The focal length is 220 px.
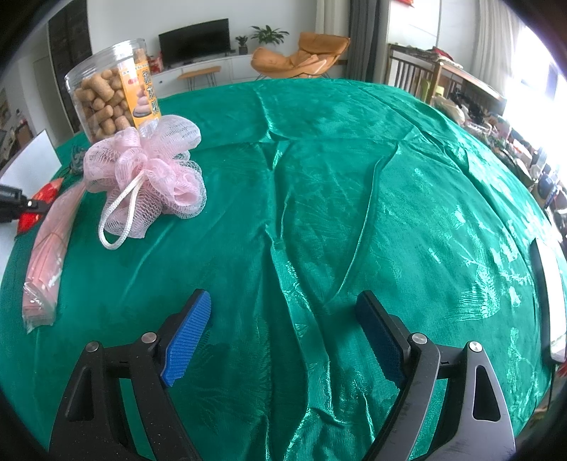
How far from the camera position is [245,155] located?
20.3cm

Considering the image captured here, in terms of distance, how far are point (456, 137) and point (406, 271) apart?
0.314 metres

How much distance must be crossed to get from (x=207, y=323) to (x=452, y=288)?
0.156m

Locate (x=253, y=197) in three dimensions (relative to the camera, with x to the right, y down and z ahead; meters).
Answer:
(-0.020, -0.029, 0.165)

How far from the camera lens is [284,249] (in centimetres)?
13.6

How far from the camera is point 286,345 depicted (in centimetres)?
10.0

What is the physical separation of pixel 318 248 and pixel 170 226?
108mm

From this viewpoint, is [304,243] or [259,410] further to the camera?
[304,243]

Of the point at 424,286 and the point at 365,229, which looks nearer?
the point at 424,286

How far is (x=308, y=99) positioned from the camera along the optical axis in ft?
1.044

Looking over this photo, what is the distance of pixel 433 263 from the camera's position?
0.409ft

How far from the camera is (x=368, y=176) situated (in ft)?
0.593

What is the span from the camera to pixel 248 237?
0.466 ft

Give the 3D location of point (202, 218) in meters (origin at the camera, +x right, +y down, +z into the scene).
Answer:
(-0.057, -0.012, 0.153)

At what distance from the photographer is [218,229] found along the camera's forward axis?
146 mm

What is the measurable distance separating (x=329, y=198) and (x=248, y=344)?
0.384 ft

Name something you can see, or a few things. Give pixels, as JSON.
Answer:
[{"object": "pink mesh sponge", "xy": [149, 170]}]

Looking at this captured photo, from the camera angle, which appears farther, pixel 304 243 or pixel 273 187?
pixel 273 187
